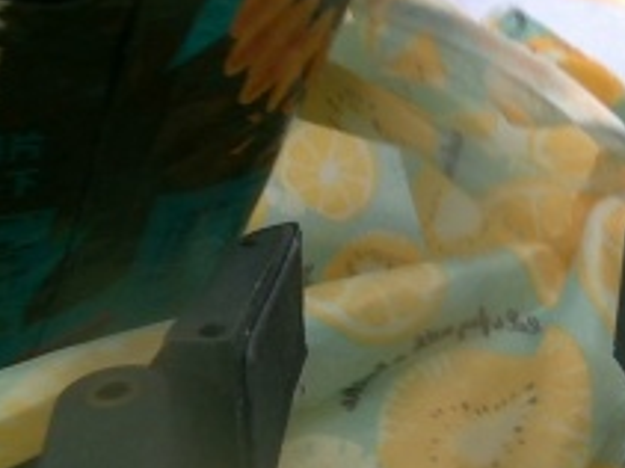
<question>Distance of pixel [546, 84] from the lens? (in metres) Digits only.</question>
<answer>0.188</answer>
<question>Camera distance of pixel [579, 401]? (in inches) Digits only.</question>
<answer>5.0</answer>
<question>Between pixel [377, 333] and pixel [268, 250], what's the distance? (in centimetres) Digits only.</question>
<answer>7.5</answer>
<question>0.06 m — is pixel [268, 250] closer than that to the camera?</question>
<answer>No.</answer>
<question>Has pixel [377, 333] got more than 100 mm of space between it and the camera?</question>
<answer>Yes.</answer>
